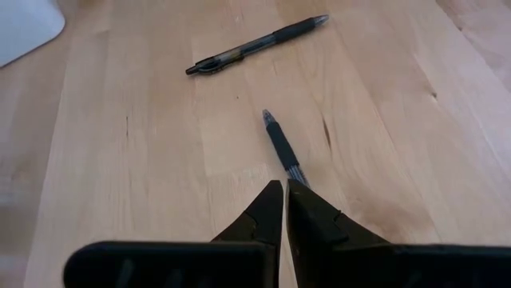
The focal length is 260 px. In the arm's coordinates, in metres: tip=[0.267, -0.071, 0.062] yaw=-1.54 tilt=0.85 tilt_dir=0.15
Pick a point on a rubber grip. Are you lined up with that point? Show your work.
Rubber grip: pixel (281, 144)
Going straight down, the gripper lands at: (288, 226)
Error right in the picture ≈ -0.001 m
Error up in the picture ≈ 0.058 m
Picture right, in the arm's axes = (cos(yaw), sin(yaw)) = (cos(-1.54), sin(-1.54)) = (0.031, -1.000)
Picture up, in the arm's axes = (-sin(yaw), cos(yaw)) = (1.000, 0.031)
Move = error right × picture right + error up × picture up = -0.001 × (0.031, -1.000) + 0.058 × (1.000, 0.031) = (0.058, 0.003) m
Goal = tip + move = (0.267, -0.071) + (0.058, 0.003) = (0.325, -0.068) m
Length of the move = √(0.058² + 0.003²) = 0.058 m
Lined up (within 0.02 m)? 0.058 ≥ 0.02, so no
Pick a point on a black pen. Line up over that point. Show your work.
Black pen: pixel (208, 66)
Going straight down, the gripper lands at: (288, 226)
Error right in the picture ≈ -0.065 m
Error up in the picture ≈ 0.143 m
Picture right, in the arm's axes = (cos(yaw), sin(yaw)) = (cos(-1.54), sin(-1.54)) = (0.031, -1.000)
Picture up, in the arm's axes = (-sin(yaw), cos(yaw)) = (1.000, 0.031)
Move = error right × picture right + error up × picture up = -0.065 × (0.031, -1.000) + 0.143 × (1.000, 0.031) = (0.141, 0.069) m
Goal = tip + move = (0.267, -0.071) + (0.141, 0.069) = (0.408, -0.002) m
Length of the move = √(0.141² + 0.069²) = 0.157 m
Already lined up (within 0.02 m)? 0.157 ≥ 0.02, so no
